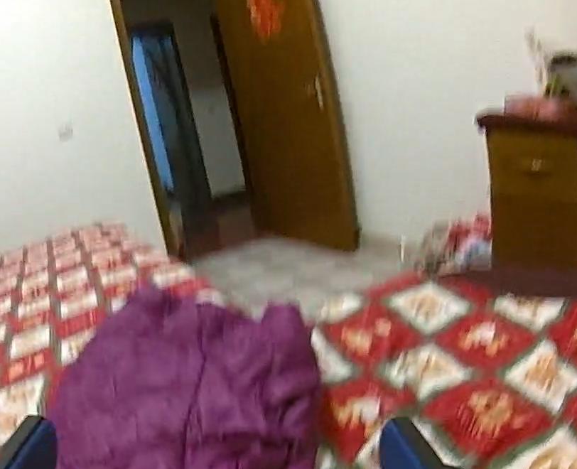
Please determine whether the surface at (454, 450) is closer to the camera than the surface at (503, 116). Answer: yep
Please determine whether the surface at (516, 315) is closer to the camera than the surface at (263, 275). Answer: yep
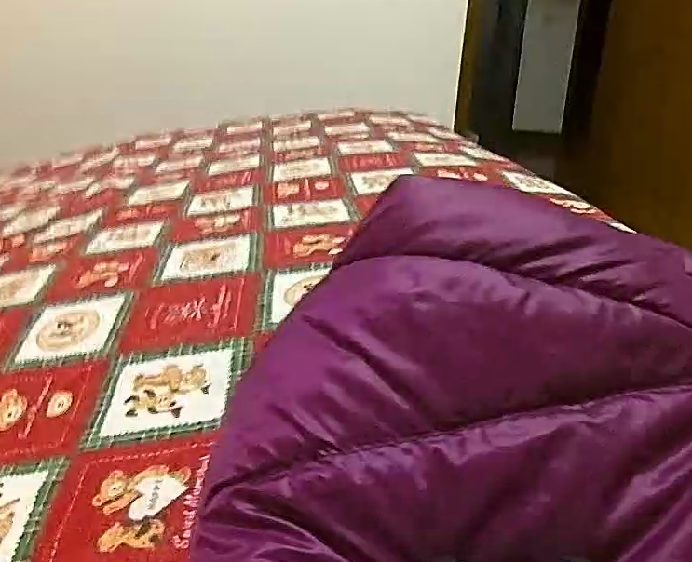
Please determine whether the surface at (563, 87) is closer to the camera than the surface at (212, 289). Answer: nope
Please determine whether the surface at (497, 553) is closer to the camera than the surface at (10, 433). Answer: yep
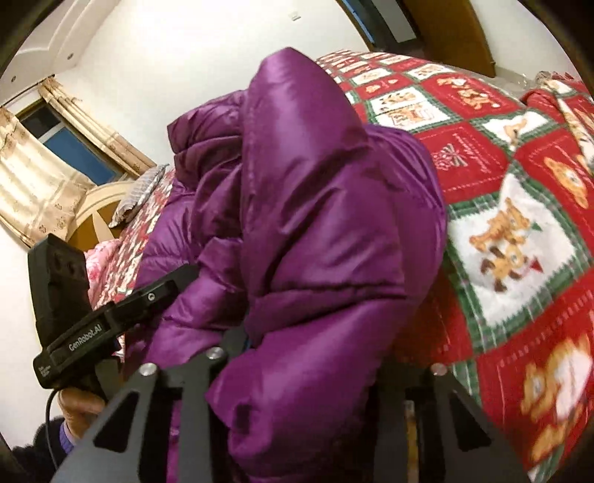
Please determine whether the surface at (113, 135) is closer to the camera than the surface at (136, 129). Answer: yep
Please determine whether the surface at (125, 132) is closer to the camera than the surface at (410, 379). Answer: nope
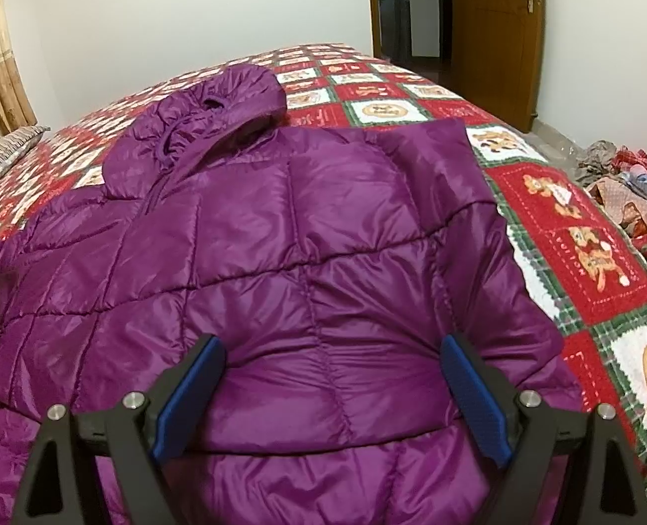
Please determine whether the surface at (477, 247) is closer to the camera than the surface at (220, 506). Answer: nope
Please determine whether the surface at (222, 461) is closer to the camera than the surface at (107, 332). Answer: yep
